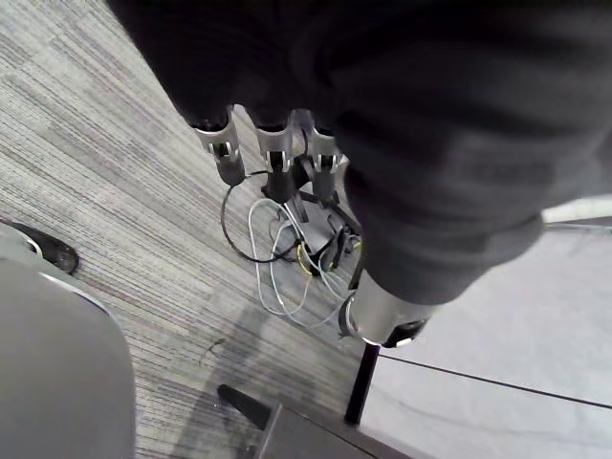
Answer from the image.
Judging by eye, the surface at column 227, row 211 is 64.9 centimetres from the camera.
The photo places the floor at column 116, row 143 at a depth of 52.6 centimetres.
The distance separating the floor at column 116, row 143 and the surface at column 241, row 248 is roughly 30.7 centimetres.
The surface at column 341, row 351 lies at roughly 82.6 centimetres from the camera.
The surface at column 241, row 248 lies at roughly 66.2 centimetres from the camera.
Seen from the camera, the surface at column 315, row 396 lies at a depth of 74.8 centimetres.
